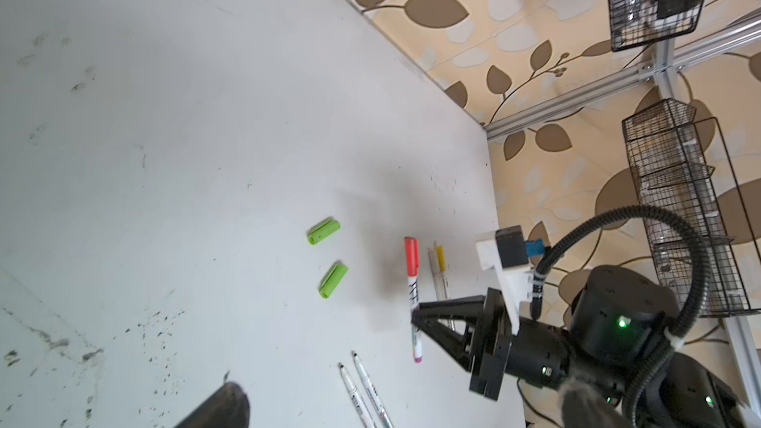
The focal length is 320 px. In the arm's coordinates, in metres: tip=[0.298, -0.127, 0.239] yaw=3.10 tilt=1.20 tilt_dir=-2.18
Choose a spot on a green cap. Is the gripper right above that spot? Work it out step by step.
Green cap: at (338, 271)
Spot straight below the gripper: (139, 387)
Gap right in the picture ≈ 0.150 m
Gap up in the picture ≈ 0.106 m
Picture right, in the arm's axes = (cos(yaw), sin(yaw)) = (cos(3.10), sin(3.10)) = (-0.999, 0.042)
Picture up, in the arm's axes = (-sin(yaw), cos(yaw)) = (-0.042, -0.999)
Move = gap right × picture right + gap up × picture up = 0.150 × (-0.999, 0.042) + 0.106 × (-0.042, -0.999) = (-0.154, -0.100) m
Target = tip + move = (0.298, -0.127) + (-0.154, -0.100) = (0.144, -0.227) m
Length of the move = √((-0.154)² + (-0.100)²) = 0.184 m
Lined up (within 0.02 m)? 0.184 ≥ 0.02, so no
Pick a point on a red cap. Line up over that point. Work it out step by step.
Red cap: at (412, 247)
Spot straight below the gripper: (139, 387)
Gap right in the picture ≈ 0.218 m
Gap up in the picture ≈ 0.141 m
Picture right, in the arm's axes = (cos(yaw), sin(yaw)) = (cos(3.10), sin(3.10)) = (-0.999, 0.042)
Picture up, in the arm's axes = (-sin(yaw), cos(yaw)) = (-0.042, -0.999)
Move = gap right × picture right + gap up × picture up = 0.218 × (-0.999, 0.042) + 0.141 × (-0.042, -0.999) = (-0.224, -0.132) m
Target = tip + move = (0.298, -0.127) + (-0.224, -0.132) = (0.074, -0.259) m
Length of the move = √((-0.224)² + (-0.132)²) = 0.260 m
Lined up before the move (within 0.02 m)? 0.260 ≥ 0.02, so no
